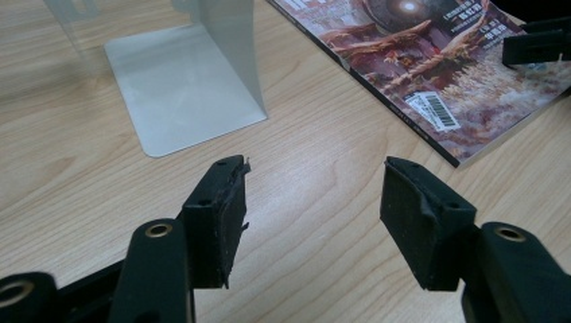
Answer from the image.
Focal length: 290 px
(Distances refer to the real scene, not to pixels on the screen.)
pixel (267, 171) ↔ pixel (451, 298) distance = 0.123 metres
pixel (414, 20) or pixel (158, 160) farther away = pixel (414, 20)
d(pixel (46, 120), pixel (158, 160)) = 0.084 metres
